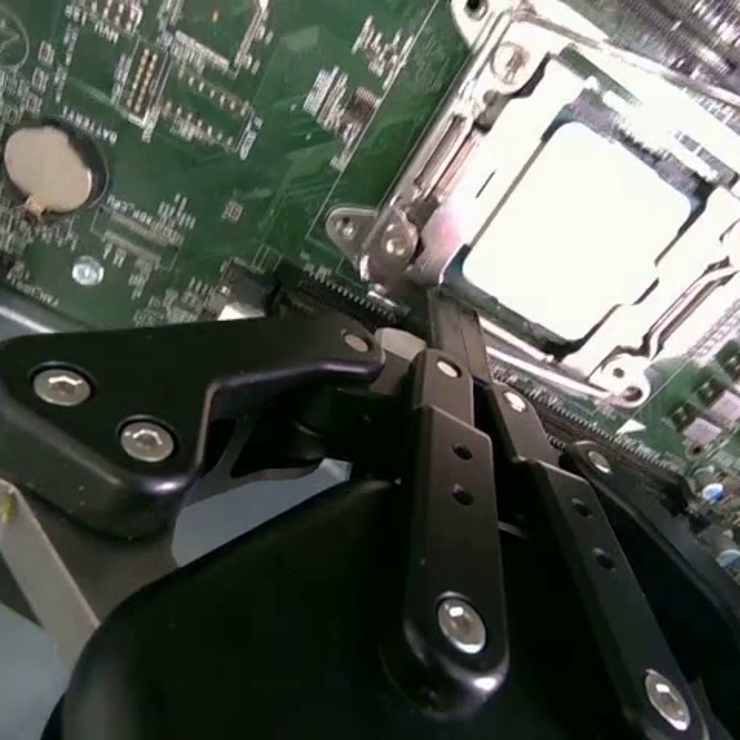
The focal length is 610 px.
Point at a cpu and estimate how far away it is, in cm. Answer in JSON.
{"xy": [577, 232], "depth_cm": 14.2}
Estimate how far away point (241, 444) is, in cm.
10.0
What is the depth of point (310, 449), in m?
0.110
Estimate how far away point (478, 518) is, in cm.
7.9
